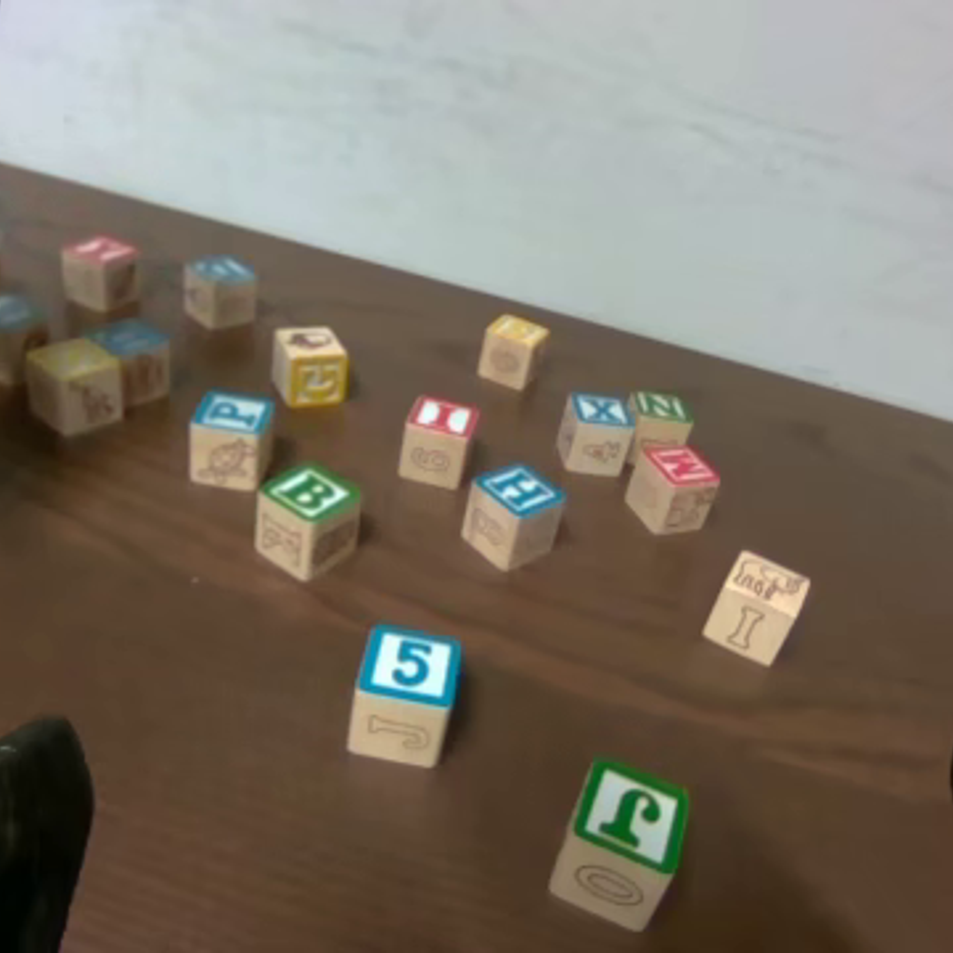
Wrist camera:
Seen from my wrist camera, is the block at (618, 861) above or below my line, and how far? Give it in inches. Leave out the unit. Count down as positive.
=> 4.9
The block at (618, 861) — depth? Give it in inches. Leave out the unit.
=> 9.3
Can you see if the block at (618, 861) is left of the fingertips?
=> no
